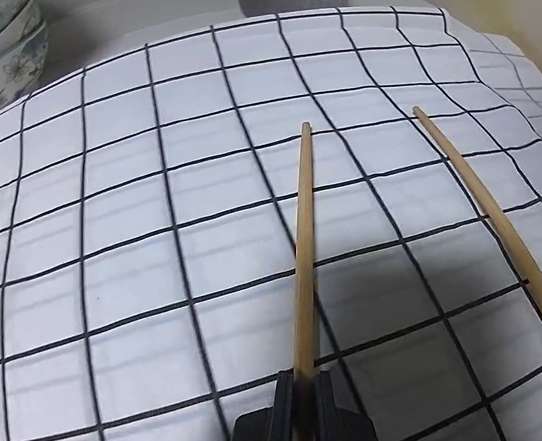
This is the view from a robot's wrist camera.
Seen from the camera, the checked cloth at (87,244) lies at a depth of 17 cm.
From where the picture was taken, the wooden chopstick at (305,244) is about 16 cm away.
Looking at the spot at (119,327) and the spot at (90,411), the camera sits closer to the spot at (90,411).
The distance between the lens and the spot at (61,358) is 13 cm.
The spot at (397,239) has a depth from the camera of 16 cm.
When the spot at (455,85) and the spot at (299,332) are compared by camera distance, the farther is the spot at (455,85).
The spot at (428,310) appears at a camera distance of 14 cm.
